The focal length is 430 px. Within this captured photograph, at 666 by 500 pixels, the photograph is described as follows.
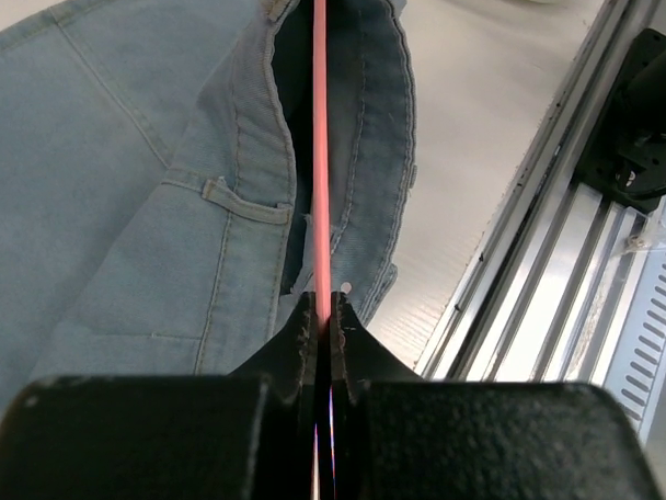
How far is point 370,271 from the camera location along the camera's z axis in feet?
0.84

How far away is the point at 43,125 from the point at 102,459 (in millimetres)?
348

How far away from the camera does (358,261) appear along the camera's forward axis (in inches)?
10.07

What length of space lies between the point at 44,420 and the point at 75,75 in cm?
36.6

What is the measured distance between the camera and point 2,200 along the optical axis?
0.28m

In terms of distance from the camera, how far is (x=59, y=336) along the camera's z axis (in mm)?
255

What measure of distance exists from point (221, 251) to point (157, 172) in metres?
0.08

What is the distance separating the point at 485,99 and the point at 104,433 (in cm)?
40.3

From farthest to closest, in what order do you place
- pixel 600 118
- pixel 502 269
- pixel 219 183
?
pixel 600 118, pixel 502 269, pixel 219 183

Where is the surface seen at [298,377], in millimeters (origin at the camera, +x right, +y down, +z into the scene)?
(-6, 23, 77)

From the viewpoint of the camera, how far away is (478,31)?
40.1cm

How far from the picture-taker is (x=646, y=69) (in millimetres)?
354

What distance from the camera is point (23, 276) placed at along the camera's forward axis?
264 mm

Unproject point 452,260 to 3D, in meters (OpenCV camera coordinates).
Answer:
(0.089, 0.008, 0.317)

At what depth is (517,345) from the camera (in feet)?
1.00

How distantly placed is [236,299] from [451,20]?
0.33 meters

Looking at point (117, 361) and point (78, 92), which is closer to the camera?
point (117, 361)

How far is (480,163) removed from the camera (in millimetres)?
351

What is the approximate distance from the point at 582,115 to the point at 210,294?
1.173 feet

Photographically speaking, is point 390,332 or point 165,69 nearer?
point 390,332

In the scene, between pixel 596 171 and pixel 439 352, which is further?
pixel 596 171

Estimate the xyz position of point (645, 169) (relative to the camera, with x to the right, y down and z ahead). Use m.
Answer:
(0.261, -0.067, 0.352)

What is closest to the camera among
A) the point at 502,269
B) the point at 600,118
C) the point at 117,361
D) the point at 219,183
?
the point at 117,361
